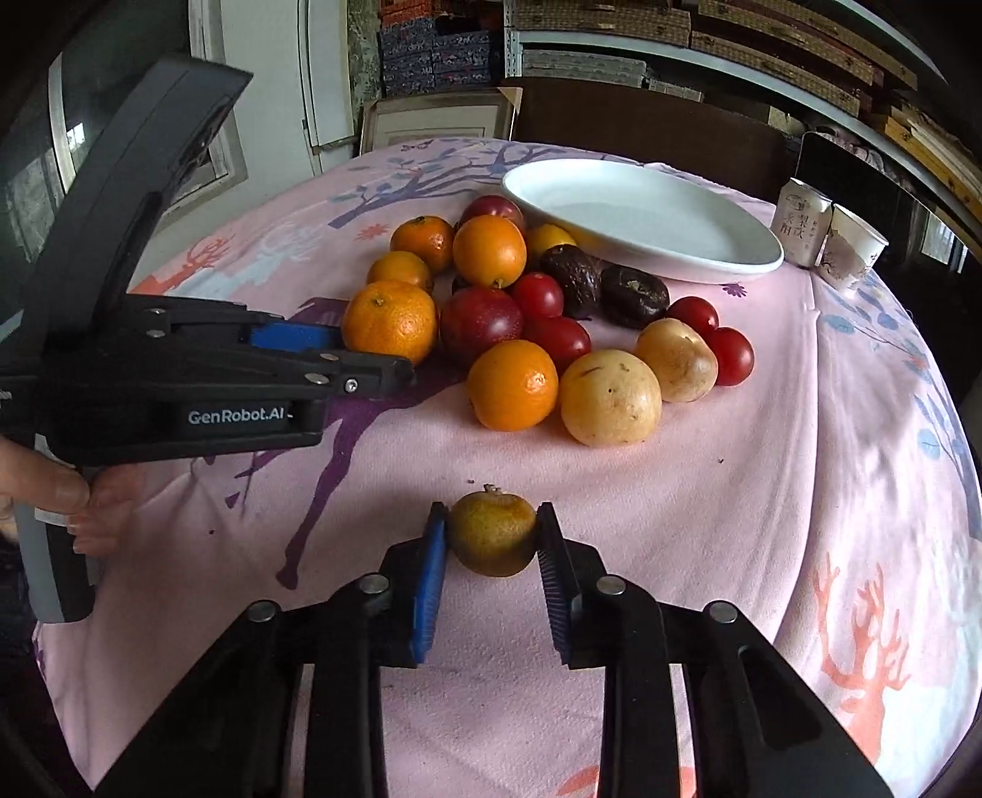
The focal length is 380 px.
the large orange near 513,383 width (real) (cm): 4
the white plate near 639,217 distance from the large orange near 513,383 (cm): 28
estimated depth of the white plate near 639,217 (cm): 31
